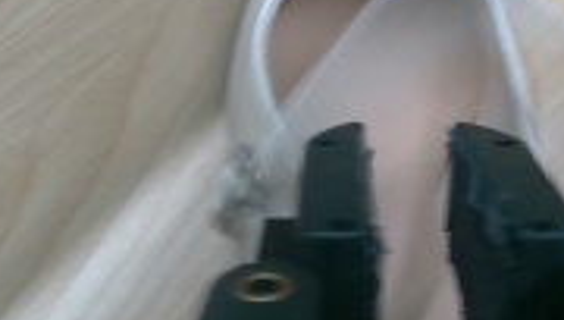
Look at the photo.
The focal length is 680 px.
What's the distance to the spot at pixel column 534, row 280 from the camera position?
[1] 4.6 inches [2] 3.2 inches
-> [2] 3.2 inches
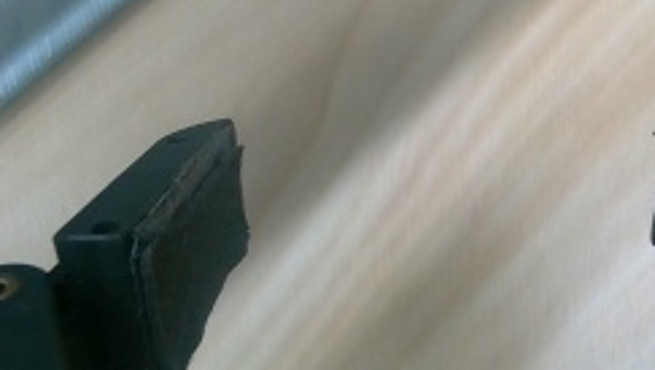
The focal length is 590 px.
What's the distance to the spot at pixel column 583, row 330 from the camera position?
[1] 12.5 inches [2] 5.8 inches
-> [2] 5.8 inches
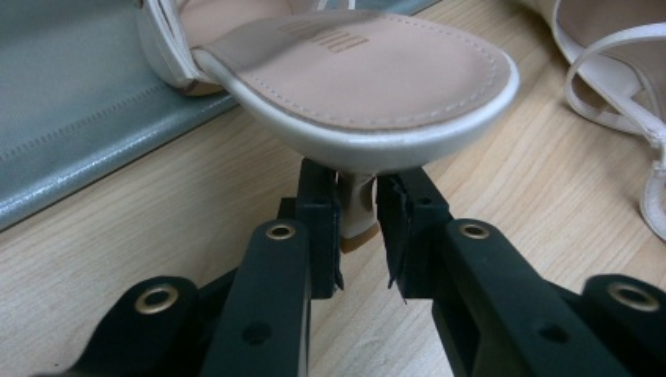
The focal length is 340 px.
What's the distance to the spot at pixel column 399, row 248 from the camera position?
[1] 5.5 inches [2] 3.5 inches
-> [2] 3.5 inches
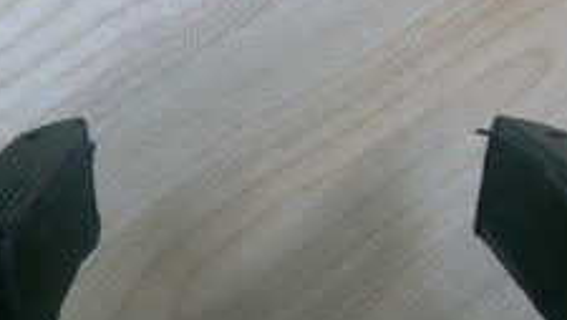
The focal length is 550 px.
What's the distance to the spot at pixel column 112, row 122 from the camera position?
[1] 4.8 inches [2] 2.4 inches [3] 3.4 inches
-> [1] 4.8 inches
